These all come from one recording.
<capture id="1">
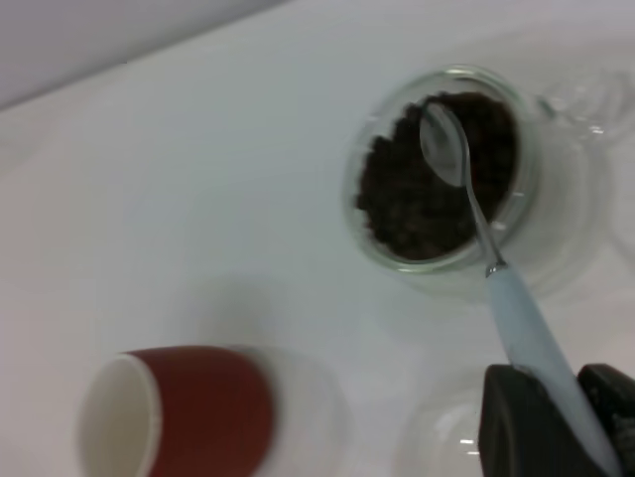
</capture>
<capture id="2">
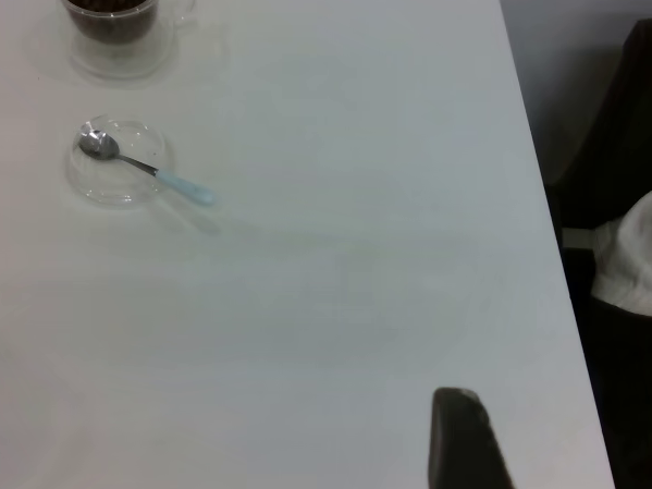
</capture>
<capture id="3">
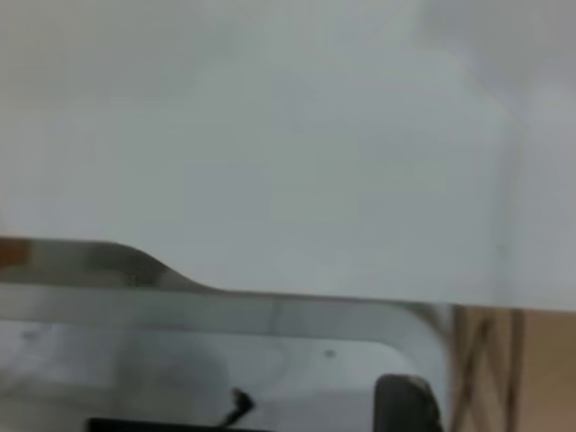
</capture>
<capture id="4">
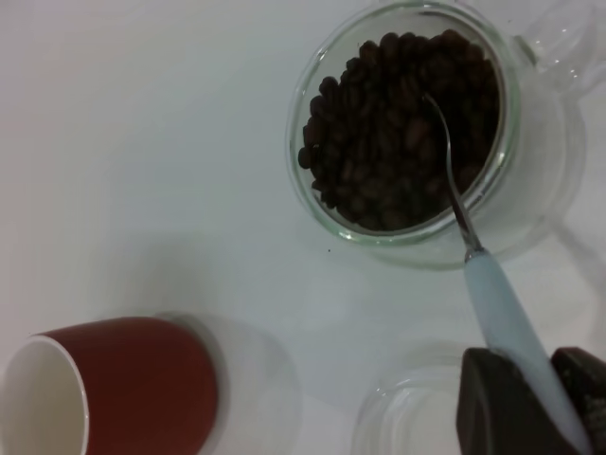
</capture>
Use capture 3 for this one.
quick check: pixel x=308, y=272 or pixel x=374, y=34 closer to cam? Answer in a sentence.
Pixel x=374, y=34 is in front.
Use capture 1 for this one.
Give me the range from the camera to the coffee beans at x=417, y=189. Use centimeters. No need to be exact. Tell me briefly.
Somewhere near 25 centimetres.
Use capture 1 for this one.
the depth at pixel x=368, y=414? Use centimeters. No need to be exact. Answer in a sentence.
I'd say 33 centimetres.
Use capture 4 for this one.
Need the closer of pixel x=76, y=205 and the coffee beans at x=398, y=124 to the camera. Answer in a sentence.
I'd say the coffee beans at x=398, y=124.
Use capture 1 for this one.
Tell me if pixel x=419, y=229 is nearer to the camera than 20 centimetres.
nope
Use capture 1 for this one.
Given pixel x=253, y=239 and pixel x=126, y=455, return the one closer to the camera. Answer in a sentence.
It's pixel x=126, y=455.
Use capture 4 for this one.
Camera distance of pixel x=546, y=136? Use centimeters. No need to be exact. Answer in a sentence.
The camera is 24 centimetres from pixel x=546, y=136.
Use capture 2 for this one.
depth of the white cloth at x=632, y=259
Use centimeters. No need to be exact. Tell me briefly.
Roughly 83 centimetres from the viewpoint.
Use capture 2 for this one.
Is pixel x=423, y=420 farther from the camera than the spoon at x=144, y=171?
nope
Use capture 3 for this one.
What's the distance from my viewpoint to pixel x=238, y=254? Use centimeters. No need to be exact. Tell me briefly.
43 centimetres or so.
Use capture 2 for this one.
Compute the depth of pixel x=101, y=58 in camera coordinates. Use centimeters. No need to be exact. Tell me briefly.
60 centimetres or so.
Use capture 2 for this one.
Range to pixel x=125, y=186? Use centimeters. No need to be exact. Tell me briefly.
Roughly 54 centimetres from the viewpoint.
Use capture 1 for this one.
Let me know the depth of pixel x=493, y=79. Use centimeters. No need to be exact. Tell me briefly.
Roughly 24 centimetres.
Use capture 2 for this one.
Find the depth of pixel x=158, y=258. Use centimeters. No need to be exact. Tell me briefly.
Maybe 51 centimetres.
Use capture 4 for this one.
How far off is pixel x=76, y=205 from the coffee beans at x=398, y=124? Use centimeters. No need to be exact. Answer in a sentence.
I get 29 centimetres.
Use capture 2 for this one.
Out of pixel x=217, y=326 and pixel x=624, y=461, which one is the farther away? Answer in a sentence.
The more distant is pixel x=624, y=461.
